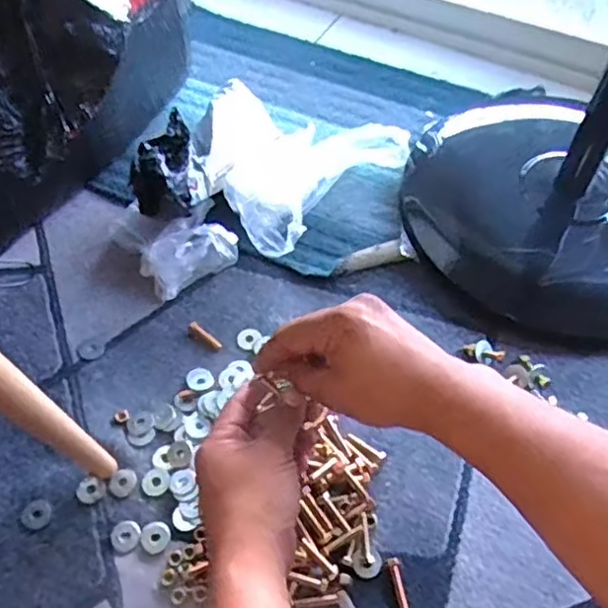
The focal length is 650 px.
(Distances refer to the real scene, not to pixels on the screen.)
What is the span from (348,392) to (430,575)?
205 millimetres

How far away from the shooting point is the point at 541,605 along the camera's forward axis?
514 millimetres

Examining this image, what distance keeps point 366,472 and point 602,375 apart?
0.254m

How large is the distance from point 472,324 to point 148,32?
48.0 centimetres

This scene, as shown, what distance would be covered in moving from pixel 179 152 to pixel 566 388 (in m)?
0.467

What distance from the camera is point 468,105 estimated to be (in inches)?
33.54

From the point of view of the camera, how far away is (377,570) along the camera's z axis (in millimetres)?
532

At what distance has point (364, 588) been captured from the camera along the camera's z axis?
525 millimetres

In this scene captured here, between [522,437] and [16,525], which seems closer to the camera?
[522,437]

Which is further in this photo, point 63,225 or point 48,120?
point 63,225

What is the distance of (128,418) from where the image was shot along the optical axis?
2.004 feet

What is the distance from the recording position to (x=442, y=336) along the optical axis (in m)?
0.665

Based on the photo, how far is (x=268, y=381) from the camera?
1.624 feet

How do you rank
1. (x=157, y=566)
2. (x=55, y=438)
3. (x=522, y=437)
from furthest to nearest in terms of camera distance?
(x=157, y=566)
(x=55, y=438)
(x=522, y=437)

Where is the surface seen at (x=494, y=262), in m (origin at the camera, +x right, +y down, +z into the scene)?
(0.222, -0.049, 0.757)

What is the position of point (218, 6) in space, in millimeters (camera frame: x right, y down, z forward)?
(-137, -479, 1045)

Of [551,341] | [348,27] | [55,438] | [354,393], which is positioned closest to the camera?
[354,393]

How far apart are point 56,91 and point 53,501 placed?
1.166ft

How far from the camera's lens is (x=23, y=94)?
538 mm

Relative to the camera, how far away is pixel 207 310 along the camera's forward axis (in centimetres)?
68.2

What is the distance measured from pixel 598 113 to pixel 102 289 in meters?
0.534

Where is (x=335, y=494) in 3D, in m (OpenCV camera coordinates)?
(0.027, 0.163, 0.556)
